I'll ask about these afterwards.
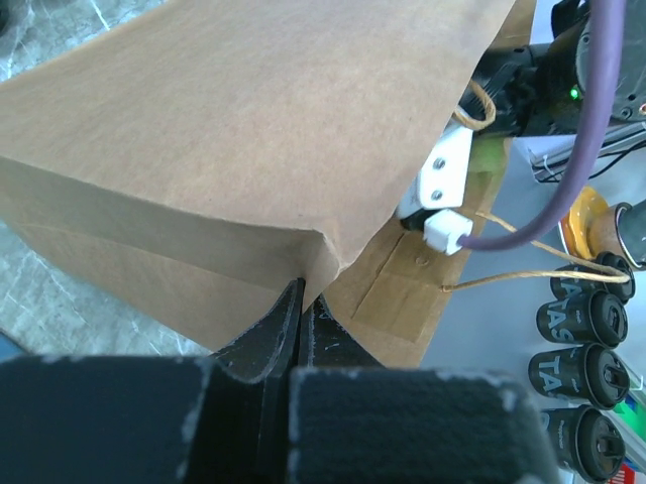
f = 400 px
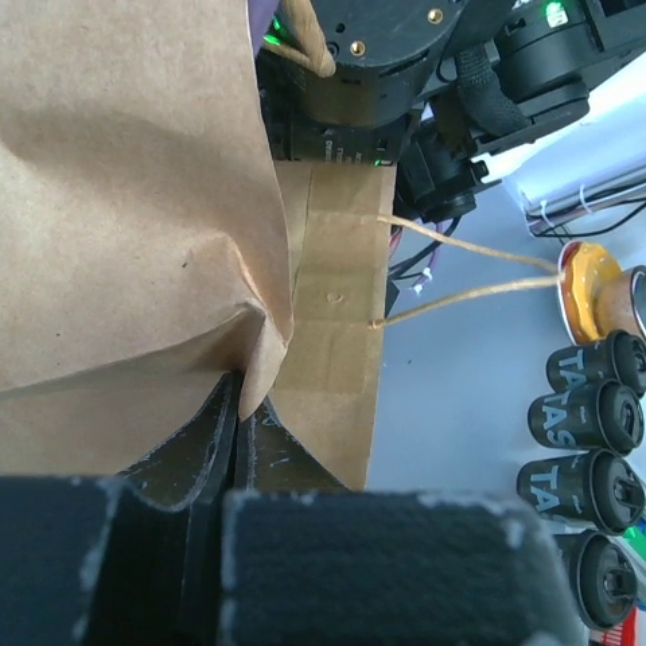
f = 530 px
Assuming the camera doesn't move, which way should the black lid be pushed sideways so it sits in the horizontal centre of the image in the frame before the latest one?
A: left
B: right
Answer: A
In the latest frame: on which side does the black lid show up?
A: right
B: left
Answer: A
